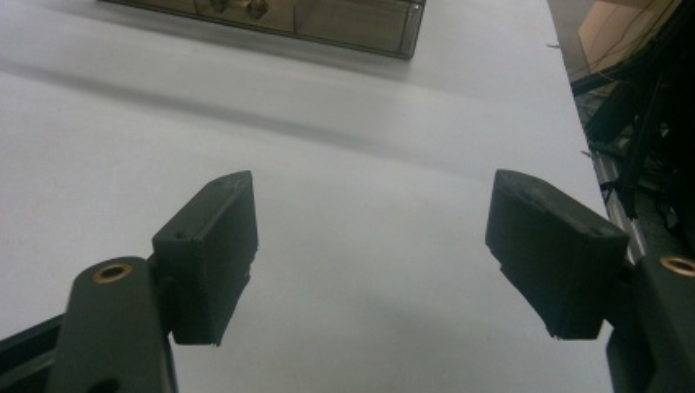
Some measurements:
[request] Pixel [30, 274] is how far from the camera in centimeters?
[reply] roughly 12.7 centimetres
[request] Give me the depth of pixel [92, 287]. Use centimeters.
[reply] roughly 6.1 centimetres
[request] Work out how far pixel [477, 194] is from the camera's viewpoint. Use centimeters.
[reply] roughly 16.9 centimetres
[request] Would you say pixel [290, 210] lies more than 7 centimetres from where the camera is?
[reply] yes
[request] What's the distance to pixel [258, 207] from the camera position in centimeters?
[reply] roughly 15.3 centimetres
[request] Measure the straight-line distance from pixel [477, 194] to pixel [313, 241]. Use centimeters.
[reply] roughly 8.2 centimetres
